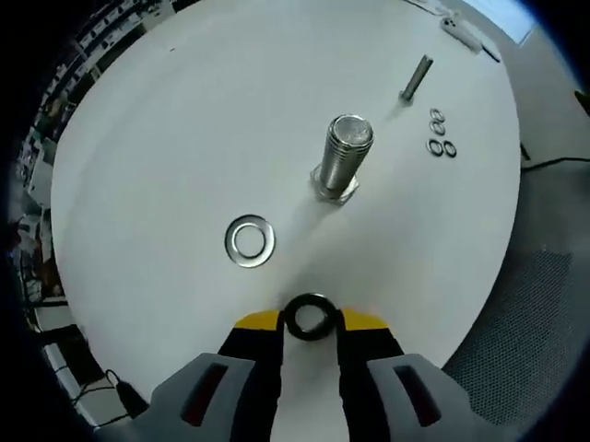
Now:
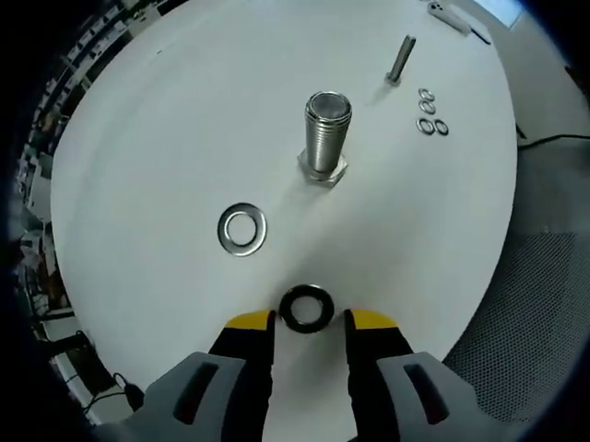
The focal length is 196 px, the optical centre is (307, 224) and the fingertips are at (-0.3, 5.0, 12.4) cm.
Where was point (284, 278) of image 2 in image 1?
[290, 290]
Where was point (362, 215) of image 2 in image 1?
[369, 233]
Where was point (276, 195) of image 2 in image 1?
[286, 210]
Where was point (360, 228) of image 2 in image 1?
[367, 245]
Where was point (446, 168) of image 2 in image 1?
[452, 189]
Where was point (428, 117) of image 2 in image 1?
[437, 138]
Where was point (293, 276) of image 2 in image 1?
[299, 287]
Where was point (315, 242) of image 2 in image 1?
[322, 256]
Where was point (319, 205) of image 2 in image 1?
[328, 222]
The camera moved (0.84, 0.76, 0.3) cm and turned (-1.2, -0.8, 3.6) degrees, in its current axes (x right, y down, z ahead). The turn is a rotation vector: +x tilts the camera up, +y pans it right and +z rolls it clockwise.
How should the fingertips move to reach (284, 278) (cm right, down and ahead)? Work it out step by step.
Same point in image 1: (290, 290)
Lens distortion: small
Without the rotation = (290, 290) rotated by (1.2, 0.8, -3.6) degrees = (297, 286)
Parallax in x = 297 − 284 = 13 px
Pixels from centre = 297 − 307 = -10 px
Depth = (focal length × move right − pixels from centre × move ahead) ÷ parallax = (196 × 0.84 − (-10) × 0.3) ÷ 13 = (164.64 − (-3)) ÷ 13 = 167.64 ÷ 13 = 12.9 cm
Right of the camera ≈ -1.6 cm
Down from the camera ≈ 3.7 cm
From the fingertips = (right, down, depth) − fingertips = (-1.6, 3.7, 12.9) − (-0.3, 5.0, 12.4) = (-1.3, -1.3, 0.5) cm
If I closed now, would that point be between the fingertips? maybe
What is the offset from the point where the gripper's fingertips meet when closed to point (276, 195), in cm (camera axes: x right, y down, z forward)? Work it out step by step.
Same point in image 1: (286, 210)
Lens distortion: small
Without the rotation = (286, 210) rotated by (1.2, 0.8, -3.6) degrees = (288, 207)
Parallax in x = 288 − 276 = 12 px
Pixels from centre = 288 − 307 = -19 px
Depth = (focal length × move right − pixels from centre × move ahead) ÷ parallax = (196 × 0.84 − (-19) × 0.3) ÷ 12 = (164.64 − (-5.7)) ÷ 12 = 170.34 ÷ 12 = 14.2 cm
Right of the camera = (x − centre x) × depth ÷ focal length = (276 − 307) × 14.2 ÷ 196 = -2.2 cm
Down from the camera = (y − centre y) × depth ÷ focal length = (195 − 224) × 14.2 ÷ 196 = -2.1 cm
From the fingertips = (right, down, depth) − fingertips = (-2.2, -2.1, 14.2) − (-0.3, 5.0, 12.4) = (-1.9, -7.1, 1.8) cm
If I closed now, would that point be between the fingertips? no
